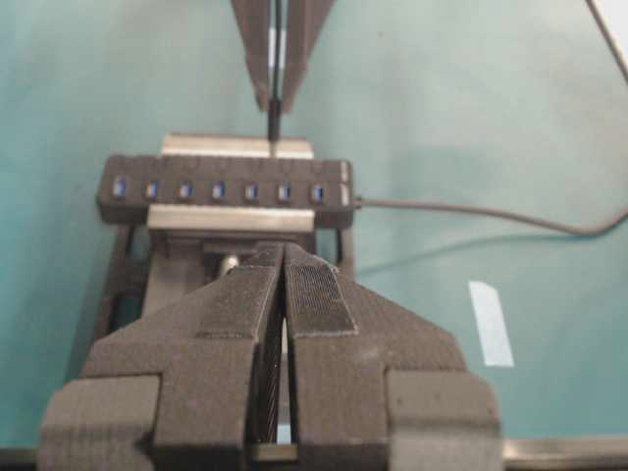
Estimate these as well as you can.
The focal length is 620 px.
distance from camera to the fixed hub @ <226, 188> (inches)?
Its depth is about 14.6 in.
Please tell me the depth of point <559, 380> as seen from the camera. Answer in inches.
Estimated at 14.3 in.
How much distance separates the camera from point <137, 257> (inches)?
Maybe 15.7 in.
